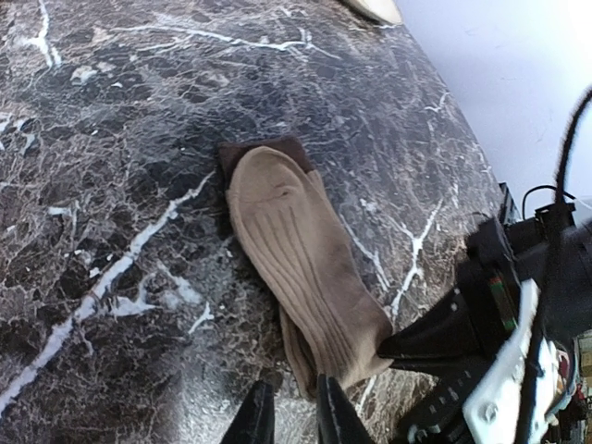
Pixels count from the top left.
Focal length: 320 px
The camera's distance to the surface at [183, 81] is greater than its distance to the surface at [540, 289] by 7 cm.
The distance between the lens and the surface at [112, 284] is 13 cm.
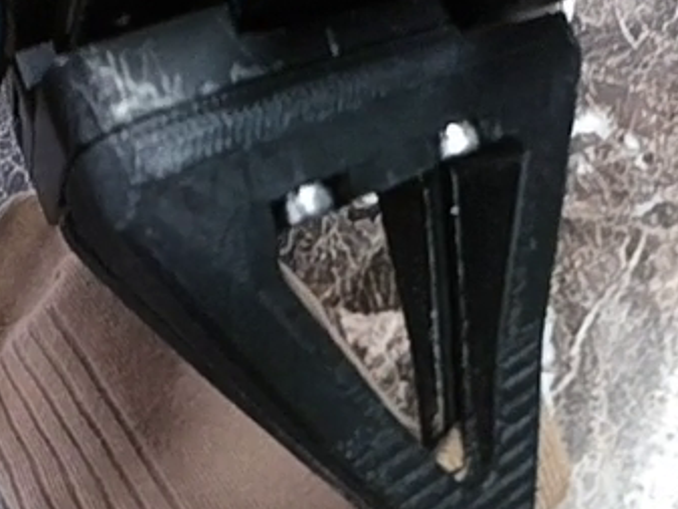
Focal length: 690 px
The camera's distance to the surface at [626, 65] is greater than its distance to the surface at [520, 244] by 12 cm.
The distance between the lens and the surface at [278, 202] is 7 cm.
